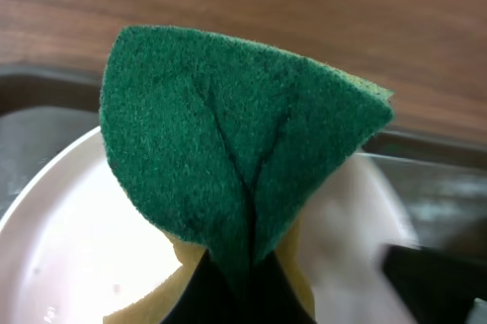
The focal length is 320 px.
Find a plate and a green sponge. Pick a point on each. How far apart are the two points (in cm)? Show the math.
Plate: at (77, 258), depth: about 13.8 cm
Green sponge: at (235, 120), depth: about 7.8 cm
Offset in the image plane: about 8.8 cm
Depth offset = 13.8 - 7.8 = 6.0 cm
Straight-line distance = sqrt(offset in the image plane^2 + depth offset^2) = sqrt(8.8^2 + 6.0^2) = 10.7 cm
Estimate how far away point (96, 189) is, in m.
0.142
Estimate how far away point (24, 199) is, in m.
0.126
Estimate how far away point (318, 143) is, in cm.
7.9
